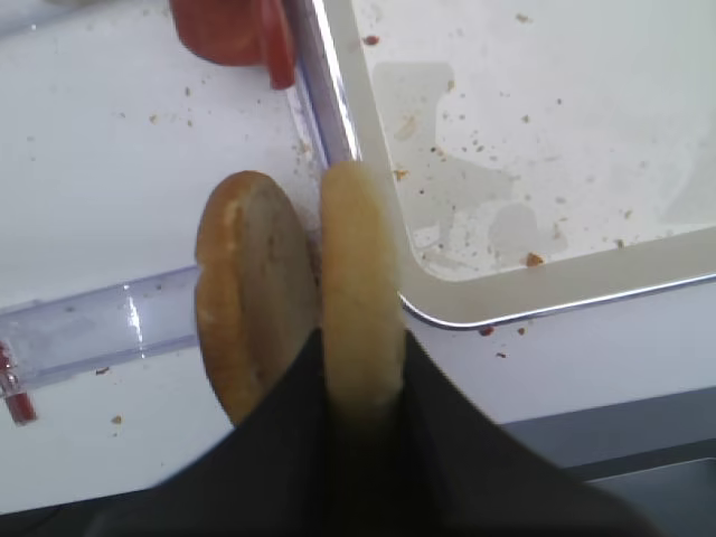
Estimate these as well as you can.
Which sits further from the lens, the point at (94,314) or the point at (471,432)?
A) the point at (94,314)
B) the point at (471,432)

A

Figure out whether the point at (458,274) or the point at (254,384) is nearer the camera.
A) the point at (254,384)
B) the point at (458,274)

A

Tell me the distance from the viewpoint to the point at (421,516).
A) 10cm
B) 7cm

B

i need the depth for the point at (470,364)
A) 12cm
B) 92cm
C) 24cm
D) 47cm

C

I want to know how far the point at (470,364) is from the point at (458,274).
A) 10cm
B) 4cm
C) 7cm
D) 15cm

B

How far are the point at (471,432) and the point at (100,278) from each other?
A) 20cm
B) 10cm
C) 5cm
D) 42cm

A

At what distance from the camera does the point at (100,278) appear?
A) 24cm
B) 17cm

A

